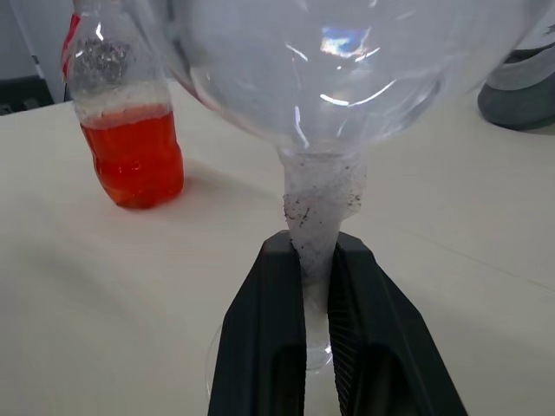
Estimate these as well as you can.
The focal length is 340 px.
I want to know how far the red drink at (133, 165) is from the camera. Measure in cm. 24.7 centimeters
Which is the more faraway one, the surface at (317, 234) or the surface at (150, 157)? the surface at (150, 157)
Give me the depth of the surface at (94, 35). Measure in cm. 21.0 centimeters
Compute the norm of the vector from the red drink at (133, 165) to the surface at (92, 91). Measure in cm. 5.5 centimeters
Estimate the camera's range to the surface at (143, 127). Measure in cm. 24.0 centimeters
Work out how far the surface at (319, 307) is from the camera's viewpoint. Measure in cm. 8.4 centimeters
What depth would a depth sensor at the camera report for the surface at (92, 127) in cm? 23.1 centimeters
